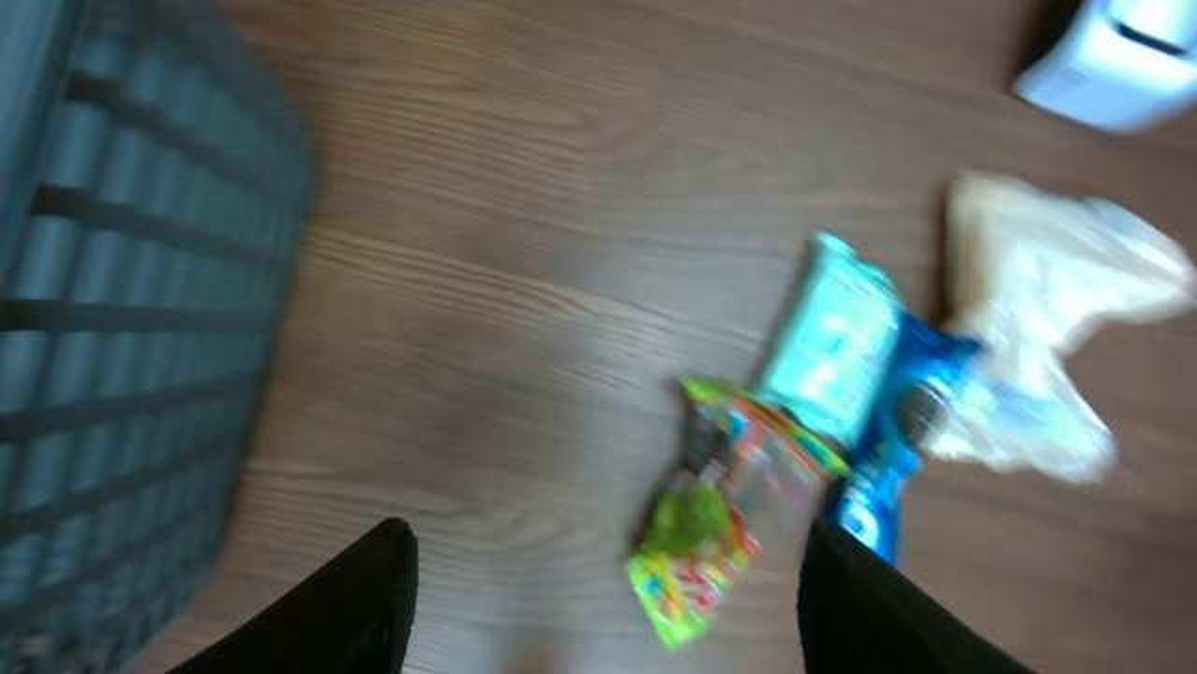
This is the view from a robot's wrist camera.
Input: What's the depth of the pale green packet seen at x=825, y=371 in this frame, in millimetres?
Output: ~410 millimetres.
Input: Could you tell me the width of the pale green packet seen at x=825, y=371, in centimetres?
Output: ~7.1 centimetres.
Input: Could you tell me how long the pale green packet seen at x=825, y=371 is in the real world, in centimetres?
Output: ~11.6 centimetres.
